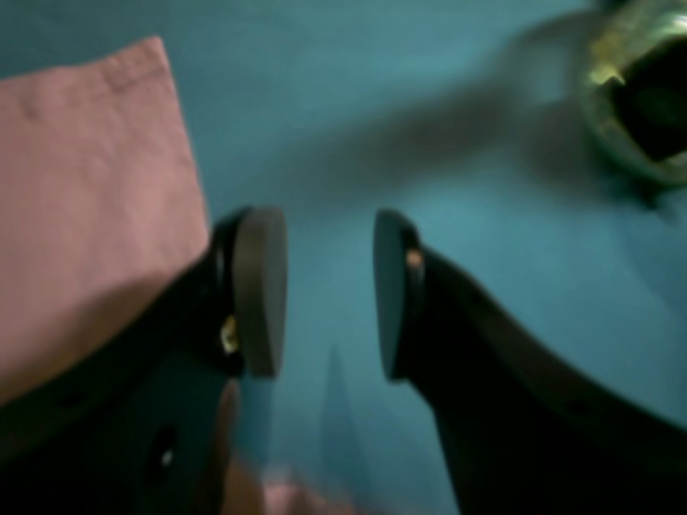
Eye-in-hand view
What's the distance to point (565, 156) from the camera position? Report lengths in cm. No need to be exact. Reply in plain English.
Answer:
The camera sees point (565, 156) at a depth of 20cm.
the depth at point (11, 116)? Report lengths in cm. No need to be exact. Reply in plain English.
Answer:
In camera coordinates, point (11, 116) has a depth of 17cm.
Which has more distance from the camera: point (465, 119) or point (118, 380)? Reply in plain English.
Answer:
Between point (118, 380) and point (465, 119), the object deeper in the scene is point (465, 119).
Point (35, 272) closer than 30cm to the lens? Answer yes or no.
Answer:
Yes
